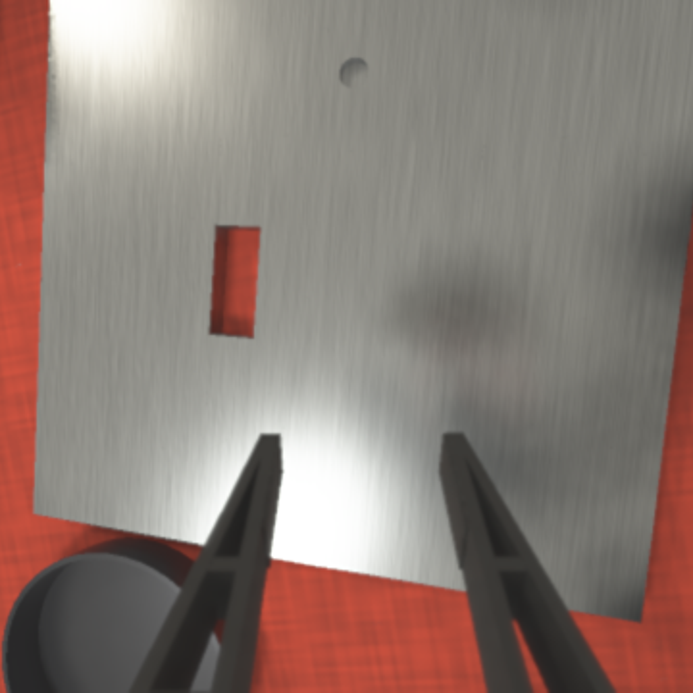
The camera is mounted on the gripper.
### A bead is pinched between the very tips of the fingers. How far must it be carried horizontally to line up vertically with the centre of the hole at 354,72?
9.4 centimeters

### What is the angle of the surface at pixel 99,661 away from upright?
90 deg

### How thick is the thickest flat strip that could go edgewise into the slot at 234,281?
1.4 centimeters

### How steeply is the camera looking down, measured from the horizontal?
78 deg

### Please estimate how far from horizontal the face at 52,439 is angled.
0 deg

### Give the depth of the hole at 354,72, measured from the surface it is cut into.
0.3 centimeters

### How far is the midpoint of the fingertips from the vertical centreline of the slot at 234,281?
5.9 centimeters

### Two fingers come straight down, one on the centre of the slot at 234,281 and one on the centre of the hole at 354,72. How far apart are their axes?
6.7 centimeters

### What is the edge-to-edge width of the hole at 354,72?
0.8 centimeters

